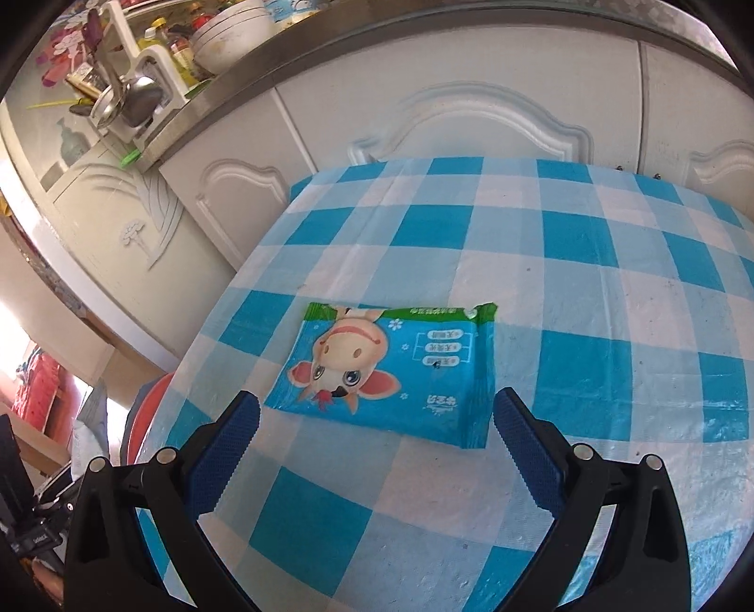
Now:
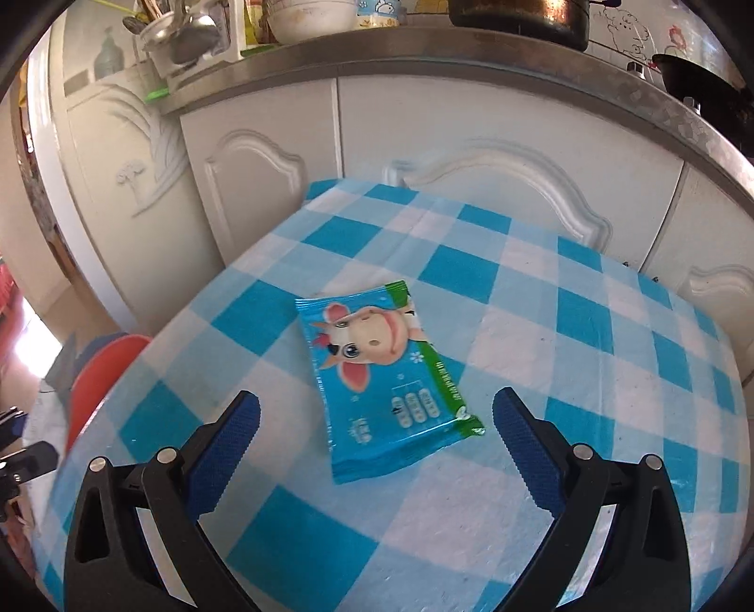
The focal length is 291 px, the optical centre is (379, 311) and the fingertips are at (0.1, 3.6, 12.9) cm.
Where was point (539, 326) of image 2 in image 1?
[523, 257]
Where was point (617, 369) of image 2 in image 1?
[625, 283]
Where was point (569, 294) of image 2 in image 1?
[556, 215]
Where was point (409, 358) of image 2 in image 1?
[388, 325]
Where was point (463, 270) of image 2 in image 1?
[435, 222]
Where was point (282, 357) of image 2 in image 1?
[277, 353]
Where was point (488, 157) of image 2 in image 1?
[438, 106]
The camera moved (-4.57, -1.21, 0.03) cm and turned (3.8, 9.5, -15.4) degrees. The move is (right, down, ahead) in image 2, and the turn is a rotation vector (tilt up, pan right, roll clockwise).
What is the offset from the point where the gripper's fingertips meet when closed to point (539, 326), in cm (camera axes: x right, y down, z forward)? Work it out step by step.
Same point in image 1: (523, 257)
Lens distortion: too large to triangulate
Depth: about 18.7 cm
Right of the camera: about 11.6 cm
Down from the camera: about 1.1 cm
From the fingertips = (right, down, depth) - fingertips = (11.6, 1.1, 18.7) - (0.1, 3.6, 12.9) = (11.5, -2.5, 5.8) cm
Would closing now pinch that exact spot? no
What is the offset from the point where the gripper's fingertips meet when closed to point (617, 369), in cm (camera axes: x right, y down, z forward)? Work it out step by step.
Same point in image 1: (625, 283)
Lens distortion: too large to triangulate
Depth: about 15.8 cm
Right of the camera: about 17.7 cm
Down from the camera: about 4.3 cm
From the fingertips = (right, down, depth) - fingertips = (17.7, 4.3, 15.8) - (0.1, 3.6, 12.9) = (17.6, 0.7, 2.9) cm
Would closing now pinch that exact spot? no
